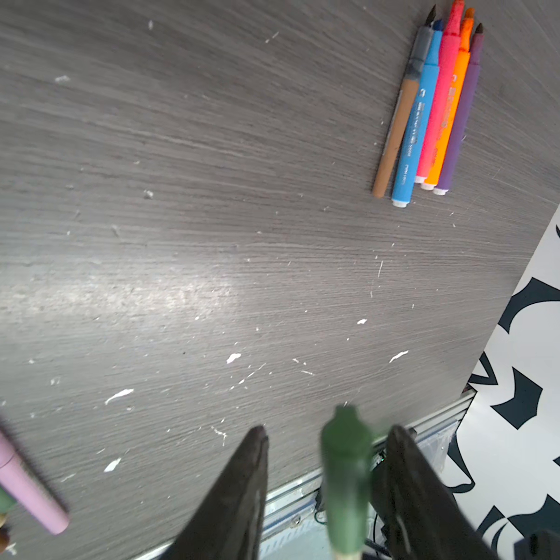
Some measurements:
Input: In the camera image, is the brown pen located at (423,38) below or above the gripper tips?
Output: Above.
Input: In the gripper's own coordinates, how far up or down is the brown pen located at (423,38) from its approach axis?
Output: 123 millimeters up.
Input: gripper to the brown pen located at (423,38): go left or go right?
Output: Right.
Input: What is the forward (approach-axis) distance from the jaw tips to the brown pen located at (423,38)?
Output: Roughly 193 millimeters.
